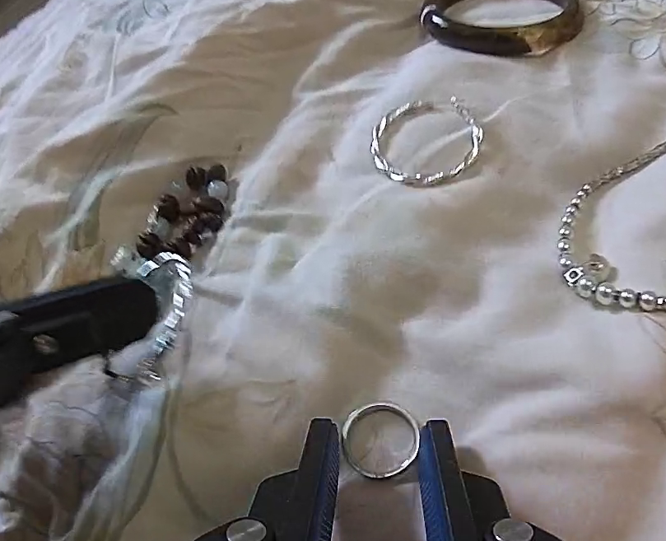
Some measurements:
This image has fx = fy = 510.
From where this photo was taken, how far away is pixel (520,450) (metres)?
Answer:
0.105 m.
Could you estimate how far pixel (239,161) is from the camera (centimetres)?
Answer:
20.2 cm.
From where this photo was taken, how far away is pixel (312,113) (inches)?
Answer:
8.0 in.
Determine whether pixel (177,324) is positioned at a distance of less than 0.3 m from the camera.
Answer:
Yep.
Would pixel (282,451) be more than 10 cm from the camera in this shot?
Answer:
Yep.
